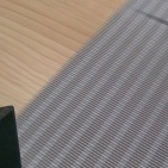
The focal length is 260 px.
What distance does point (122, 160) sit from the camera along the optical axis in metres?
0.172

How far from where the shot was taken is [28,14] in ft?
0.910

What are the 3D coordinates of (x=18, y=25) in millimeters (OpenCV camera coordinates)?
(-63, -57, 270)

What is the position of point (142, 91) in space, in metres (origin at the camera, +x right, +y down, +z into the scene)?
(0.046, 0.006, 0.201)

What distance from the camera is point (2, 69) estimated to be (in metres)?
0.239

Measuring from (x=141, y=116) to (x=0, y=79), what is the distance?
0.405 feet

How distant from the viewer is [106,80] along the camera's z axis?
213 millimetres

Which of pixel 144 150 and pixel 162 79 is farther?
pixel 162 79

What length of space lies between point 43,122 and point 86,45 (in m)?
0.081

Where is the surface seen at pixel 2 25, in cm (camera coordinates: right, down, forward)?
(-7.8, -5.7, 27.4)

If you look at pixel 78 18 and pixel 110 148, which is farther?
pixel 78 18

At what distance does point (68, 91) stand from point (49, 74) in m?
0.025

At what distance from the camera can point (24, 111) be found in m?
0.209

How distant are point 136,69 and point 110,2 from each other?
91 mm

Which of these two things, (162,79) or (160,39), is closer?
(162,79)

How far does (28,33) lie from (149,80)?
127 millimetres

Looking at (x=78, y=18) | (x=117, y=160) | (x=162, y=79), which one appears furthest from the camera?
(x=78, y=18)

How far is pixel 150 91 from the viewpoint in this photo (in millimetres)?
200

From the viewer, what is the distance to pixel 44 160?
182 millimetres

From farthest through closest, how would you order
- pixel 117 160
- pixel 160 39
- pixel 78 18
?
pixel 78 18 > pixel 160 39 > pixel 117 160

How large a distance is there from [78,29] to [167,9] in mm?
90

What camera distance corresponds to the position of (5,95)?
221 mm

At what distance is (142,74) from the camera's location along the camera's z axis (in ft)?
0.690
